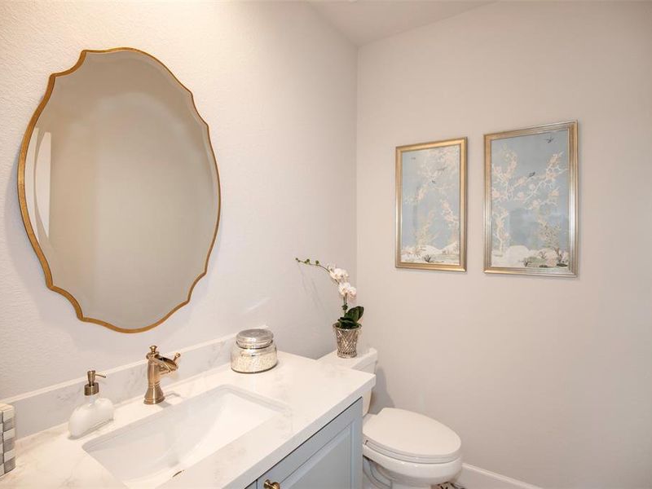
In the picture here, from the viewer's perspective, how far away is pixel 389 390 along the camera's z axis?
87.7 inches

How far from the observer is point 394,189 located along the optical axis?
2.20 meters

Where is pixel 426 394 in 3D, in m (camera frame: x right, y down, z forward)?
(0.62, 0.93, 2.09)

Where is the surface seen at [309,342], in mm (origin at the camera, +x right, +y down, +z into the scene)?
(-89, 547, 1911)

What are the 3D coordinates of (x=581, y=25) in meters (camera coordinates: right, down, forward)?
(1.26, -1.08, 1.64)

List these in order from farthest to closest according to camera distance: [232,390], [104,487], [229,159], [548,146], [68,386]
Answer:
[548,146] > [229,159] > [232,390] > [68,386] > [104,487]

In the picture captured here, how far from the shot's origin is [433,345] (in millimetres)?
2064

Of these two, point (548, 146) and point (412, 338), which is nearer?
point (548, 146)

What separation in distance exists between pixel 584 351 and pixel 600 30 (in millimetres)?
1566

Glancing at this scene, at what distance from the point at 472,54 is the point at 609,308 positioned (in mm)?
1532

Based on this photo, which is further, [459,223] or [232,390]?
[459,223]

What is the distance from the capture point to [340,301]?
2199mm

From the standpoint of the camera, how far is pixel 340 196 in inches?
85.5

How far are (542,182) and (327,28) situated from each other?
1503mm

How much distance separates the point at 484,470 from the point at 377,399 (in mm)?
706

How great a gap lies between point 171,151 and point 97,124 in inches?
9.3

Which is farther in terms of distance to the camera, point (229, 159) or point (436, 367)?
point (436, 367)

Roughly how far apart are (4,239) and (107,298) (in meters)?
0.29

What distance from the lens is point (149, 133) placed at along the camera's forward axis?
3.87 feet

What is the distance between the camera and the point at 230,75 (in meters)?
1.45

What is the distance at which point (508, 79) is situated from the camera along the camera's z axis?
1831mm

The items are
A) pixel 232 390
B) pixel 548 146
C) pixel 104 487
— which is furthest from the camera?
pixel 548 146

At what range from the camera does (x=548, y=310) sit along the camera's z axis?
1.73m
